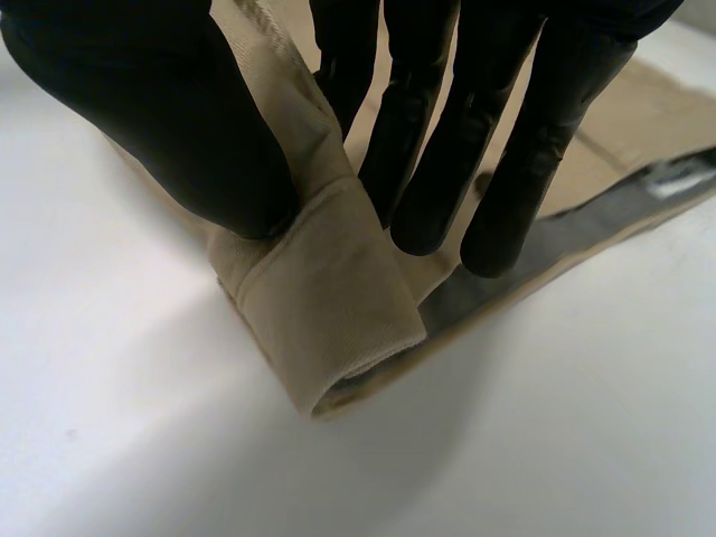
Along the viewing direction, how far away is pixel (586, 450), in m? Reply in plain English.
Roughly 0.132 metres from the viewpoint.
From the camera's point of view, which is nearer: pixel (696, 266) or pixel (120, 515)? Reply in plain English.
The nearer one is pixel (120, 515).
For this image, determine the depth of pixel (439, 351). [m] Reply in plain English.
About 0.147 metres from the camera.
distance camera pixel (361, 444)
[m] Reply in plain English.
Around 0.125 metres.
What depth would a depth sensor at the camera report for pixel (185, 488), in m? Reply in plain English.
0.112 metres, roughly.
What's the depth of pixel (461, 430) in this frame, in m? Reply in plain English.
Estimated at 0.129 metres.
